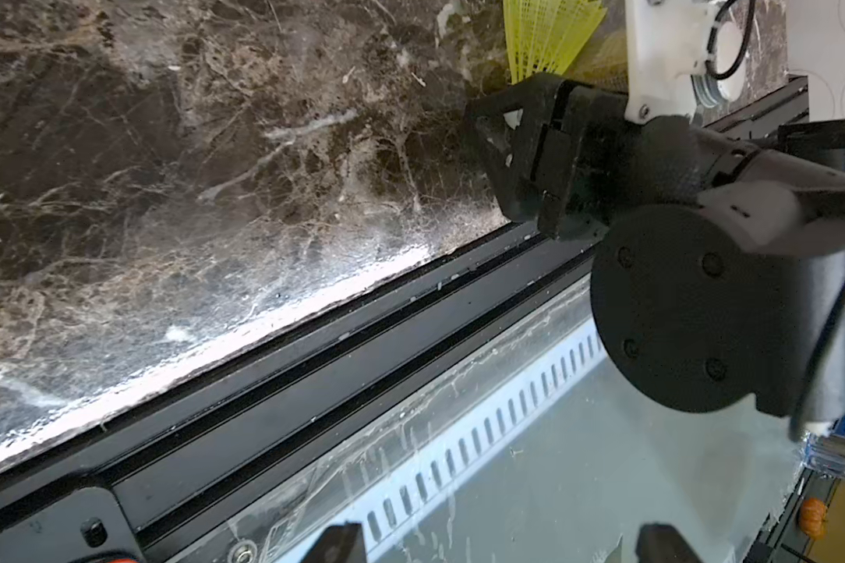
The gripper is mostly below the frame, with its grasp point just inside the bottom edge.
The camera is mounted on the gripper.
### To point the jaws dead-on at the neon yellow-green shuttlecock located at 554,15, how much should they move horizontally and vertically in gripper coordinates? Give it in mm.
32 millimetres to the right and 66 millimetres up.

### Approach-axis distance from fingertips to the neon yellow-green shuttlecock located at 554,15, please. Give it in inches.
Roughly 10.1 inches.

